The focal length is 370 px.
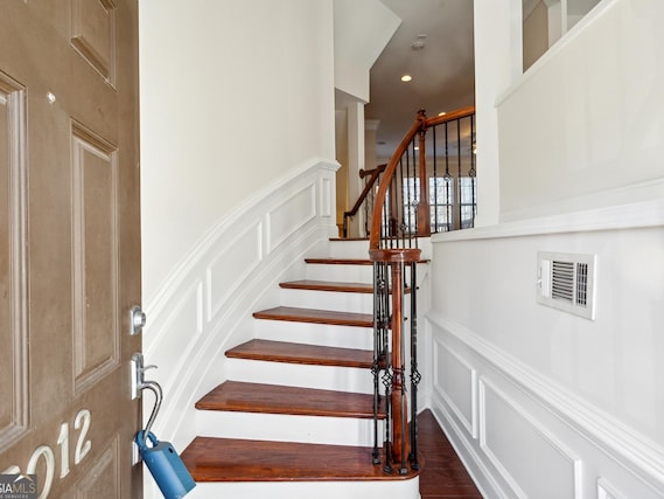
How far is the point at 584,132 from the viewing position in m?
1.32

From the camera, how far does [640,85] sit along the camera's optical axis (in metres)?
1.08

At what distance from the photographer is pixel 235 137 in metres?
2.20

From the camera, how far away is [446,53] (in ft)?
17.1

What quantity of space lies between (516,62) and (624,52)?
91 cm

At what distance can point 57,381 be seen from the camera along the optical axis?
0.63 metres

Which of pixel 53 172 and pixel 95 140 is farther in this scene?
pixel 95 140

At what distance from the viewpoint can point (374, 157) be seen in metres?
8.39

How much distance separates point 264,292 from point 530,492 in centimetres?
179

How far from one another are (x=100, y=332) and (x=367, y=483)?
1.27 meters

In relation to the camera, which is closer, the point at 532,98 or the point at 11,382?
the point at 11,382

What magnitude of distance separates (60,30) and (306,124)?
2541 mm

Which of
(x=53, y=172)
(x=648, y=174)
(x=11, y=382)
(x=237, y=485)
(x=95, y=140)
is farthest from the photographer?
(x=237, y=485)

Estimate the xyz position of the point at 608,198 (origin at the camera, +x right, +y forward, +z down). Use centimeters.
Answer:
(91, 120, -17)

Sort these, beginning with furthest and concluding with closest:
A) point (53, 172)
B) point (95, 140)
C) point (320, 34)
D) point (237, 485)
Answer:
point (320, 34) > point (237, 485) > point (95, 140) > point (53, 172)

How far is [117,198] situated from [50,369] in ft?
1.32

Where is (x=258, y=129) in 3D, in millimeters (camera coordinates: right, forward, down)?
(-493, 2463, -807)

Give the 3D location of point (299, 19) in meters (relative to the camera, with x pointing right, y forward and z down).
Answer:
(-0.26, 2.98, -1.87)

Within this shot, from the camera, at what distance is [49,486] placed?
23.6 inches

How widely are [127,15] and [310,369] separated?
1.70m

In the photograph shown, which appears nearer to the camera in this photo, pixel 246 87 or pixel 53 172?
pixel 53 172

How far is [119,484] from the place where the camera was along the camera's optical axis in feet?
2.78

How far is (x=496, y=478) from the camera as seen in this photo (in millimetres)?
1639
